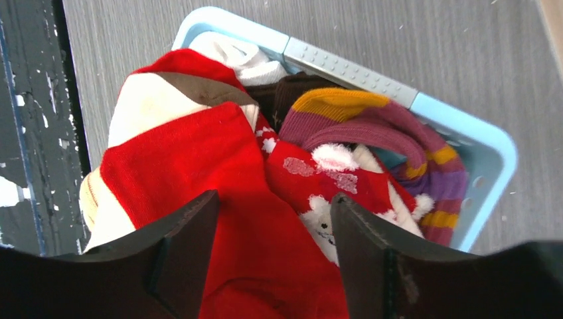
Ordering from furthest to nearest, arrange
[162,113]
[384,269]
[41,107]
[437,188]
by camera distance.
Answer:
[41,107], [437,188], [162,113], [384,269]

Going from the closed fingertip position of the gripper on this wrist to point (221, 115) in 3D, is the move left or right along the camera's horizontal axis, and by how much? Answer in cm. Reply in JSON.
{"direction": "left", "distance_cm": 2.8}

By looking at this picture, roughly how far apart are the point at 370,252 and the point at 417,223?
11.9 centimetres

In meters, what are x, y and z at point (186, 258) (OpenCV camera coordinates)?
(-0.033, 0.034, 0.102)

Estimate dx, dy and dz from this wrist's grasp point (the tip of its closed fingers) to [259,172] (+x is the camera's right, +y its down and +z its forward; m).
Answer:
(-0.006, -0.013, 0.002)

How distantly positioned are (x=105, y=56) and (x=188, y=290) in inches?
10.18

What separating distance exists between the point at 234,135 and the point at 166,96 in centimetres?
4.7

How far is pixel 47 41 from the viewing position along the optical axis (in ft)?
0.911

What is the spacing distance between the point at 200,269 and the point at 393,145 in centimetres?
12.4

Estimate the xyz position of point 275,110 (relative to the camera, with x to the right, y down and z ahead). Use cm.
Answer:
(-0.1, -3.5, 19.3)

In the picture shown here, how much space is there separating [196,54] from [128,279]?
0.461 ft

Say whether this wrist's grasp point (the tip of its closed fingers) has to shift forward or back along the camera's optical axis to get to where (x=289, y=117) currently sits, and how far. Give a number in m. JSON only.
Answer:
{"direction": "forward", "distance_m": 0.031}

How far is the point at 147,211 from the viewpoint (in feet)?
0.468

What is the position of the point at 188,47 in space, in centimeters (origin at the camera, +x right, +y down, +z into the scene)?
(-5.6, -7.3, 18.0)

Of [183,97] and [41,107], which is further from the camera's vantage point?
[41,107]

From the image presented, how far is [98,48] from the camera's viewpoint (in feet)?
0.891

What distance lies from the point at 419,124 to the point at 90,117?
0.952ft

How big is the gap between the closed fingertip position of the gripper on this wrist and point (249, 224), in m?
0.018

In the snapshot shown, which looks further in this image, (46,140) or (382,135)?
(46,140)

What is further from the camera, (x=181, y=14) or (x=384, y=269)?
(x=181, y=14)

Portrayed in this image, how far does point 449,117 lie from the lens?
0.157 metres

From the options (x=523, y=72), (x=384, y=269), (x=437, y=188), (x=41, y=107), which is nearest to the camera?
(x=384, y=269)

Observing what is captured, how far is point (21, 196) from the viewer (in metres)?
0.294

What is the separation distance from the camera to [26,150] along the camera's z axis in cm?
29.0

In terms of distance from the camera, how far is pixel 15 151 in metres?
0.291

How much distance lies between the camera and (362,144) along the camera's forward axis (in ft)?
0.581

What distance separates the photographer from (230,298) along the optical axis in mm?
136
